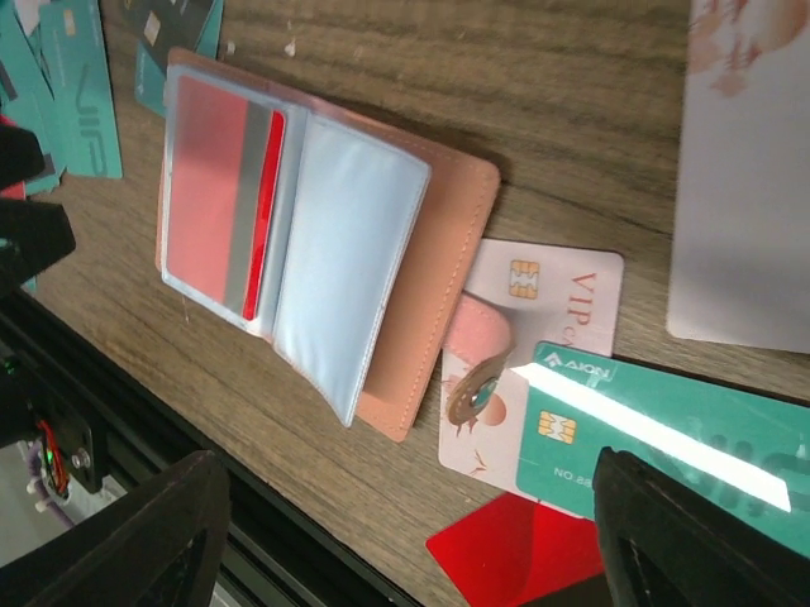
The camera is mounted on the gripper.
Which way, right or left, should you tell someone standing behind the camera and facing the same way to turn so the white card seen at (557,283) is straight ahead? Answer: Right.
To centre the teal card seen at (672,430), which direction would be productive to pan, left or right? Answer: Right.
